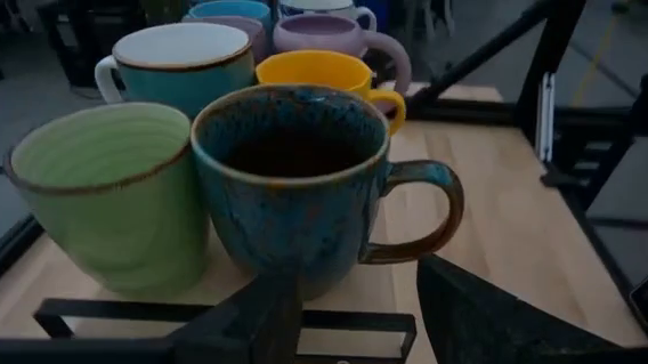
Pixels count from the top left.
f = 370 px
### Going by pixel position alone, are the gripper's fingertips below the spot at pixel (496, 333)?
no

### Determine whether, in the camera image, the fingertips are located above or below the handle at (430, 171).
below

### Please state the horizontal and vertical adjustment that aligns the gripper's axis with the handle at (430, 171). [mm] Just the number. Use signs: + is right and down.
37, -11

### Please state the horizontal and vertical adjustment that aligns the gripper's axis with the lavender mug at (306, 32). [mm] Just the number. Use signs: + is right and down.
-37, -94

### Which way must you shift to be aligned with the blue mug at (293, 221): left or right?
left

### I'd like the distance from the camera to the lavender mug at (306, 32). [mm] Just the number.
351

